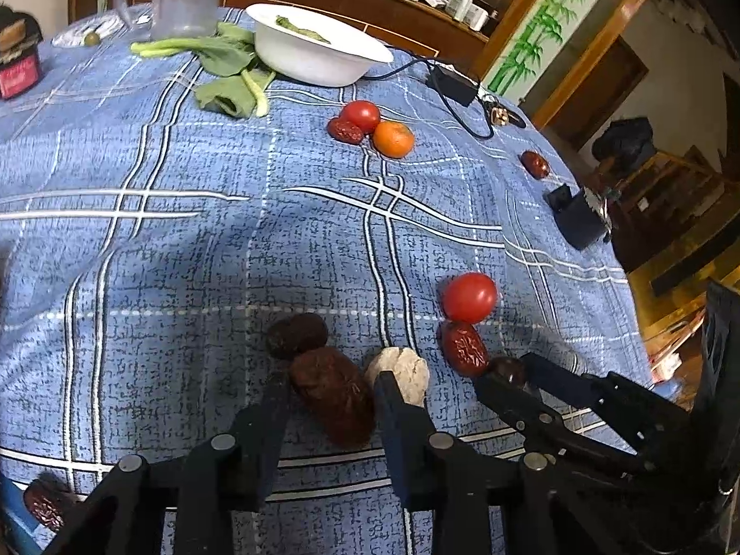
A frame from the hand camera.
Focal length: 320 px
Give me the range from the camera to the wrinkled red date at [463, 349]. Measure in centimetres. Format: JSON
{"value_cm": 15.2}
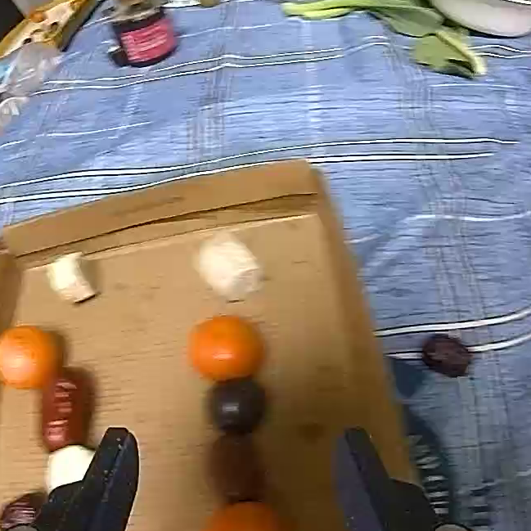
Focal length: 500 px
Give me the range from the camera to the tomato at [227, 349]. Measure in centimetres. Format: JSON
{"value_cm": 22.5}
